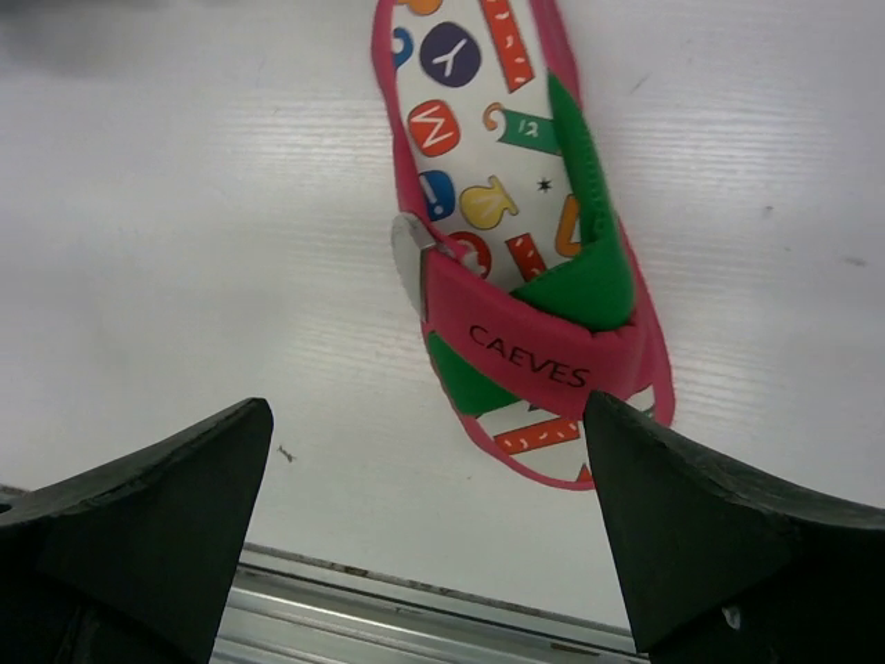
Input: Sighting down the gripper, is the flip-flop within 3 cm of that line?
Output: No
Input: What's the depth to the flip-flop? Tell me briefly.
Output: The camera is separated from the flip-flop by 23.5 cm.
